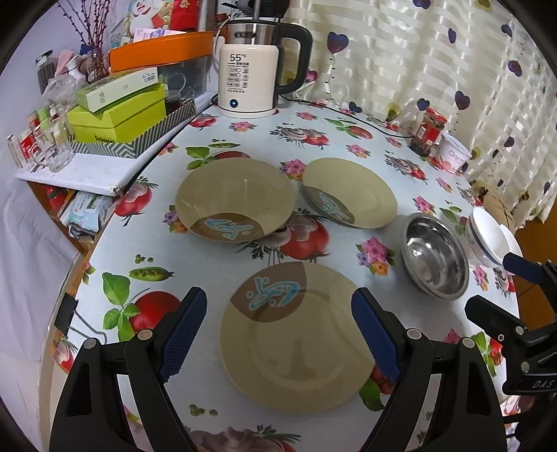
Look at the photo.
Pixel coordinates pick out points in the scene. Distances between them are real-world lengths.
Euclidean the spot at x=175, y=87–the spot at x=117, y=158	10.4 inches
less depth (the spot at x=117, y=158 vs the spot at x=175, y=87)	the spot at x=117, y=158
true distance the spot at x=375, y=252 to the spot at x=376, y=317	7.2 inches
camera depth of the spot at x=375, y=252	9.8 inches
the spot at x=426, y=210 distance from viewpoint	12.5 inches
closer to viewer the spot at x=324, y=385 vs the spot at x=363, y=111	the spot at x=324, y=385
